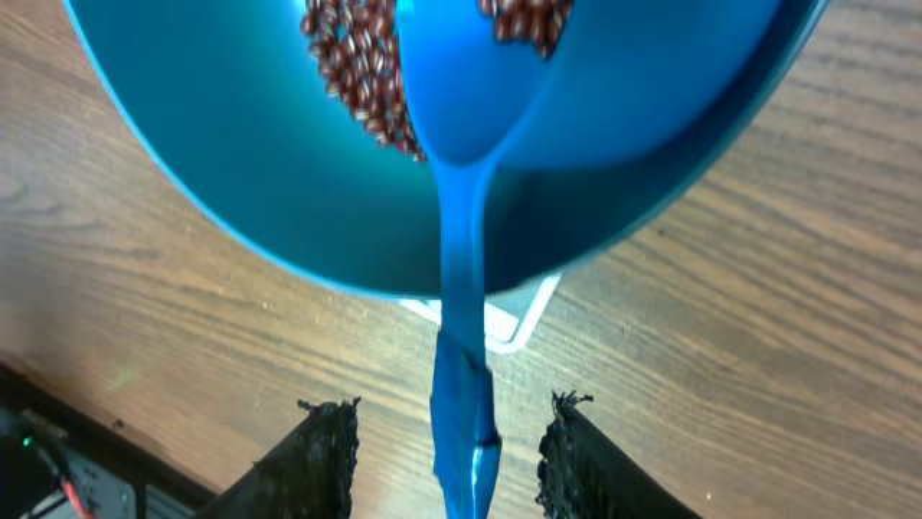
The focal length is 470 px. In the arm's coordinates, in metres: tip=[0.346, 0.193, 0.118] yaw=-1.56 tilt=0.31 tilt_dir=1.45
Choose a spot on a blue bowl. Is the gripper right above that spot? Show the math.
Blue bowl: at (321, 199)
Spot straight below the gripper: (456, 429)
Gap right in the image ≈ -0.063 m
Gap up in the image ≈ 0.028 m
Image right, in the arm's axes = (cos(yaw), sin(yaw)) = (cos(-1.56), sin(-1.56)) = (0.011, -1.000)
Image up, in the arm's axes = (-sin(yaw), cos(yaw)) = (1.000, 0.011)
Move = gap right * image right + gap up * image up = -0.063 * (0.011, -1.000) + 0.028 * (1.000, 0.011) = (0.027, 0.063) m
Goal = tip + move = (0.346, 0.193) + (0.027, 0.063) = (0.373, 0.256) m
Length of the move = sqrt(0.027^2 + 0.063^2) = 0.069 m
Lined up (within 0.02 m)? 0.069 >= 0.02, so no
